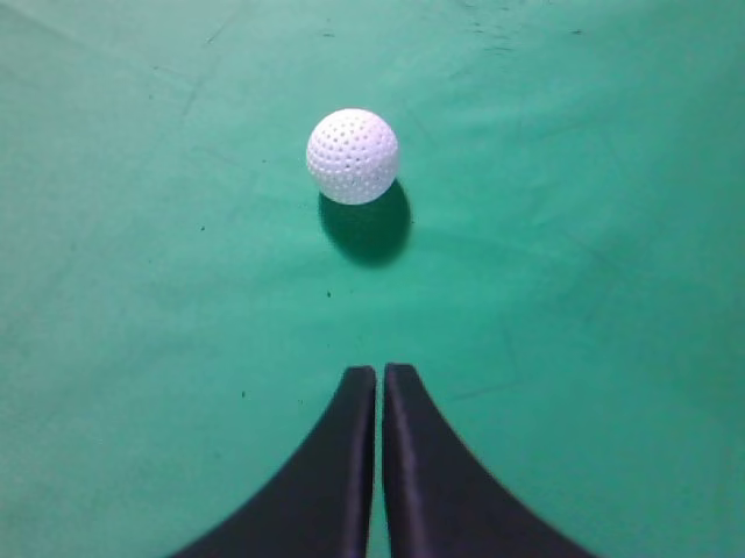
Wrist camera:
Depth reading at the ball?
23.1 cm
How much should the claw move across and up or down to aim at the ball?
left by 1.1 cm, up by 3.3 cm
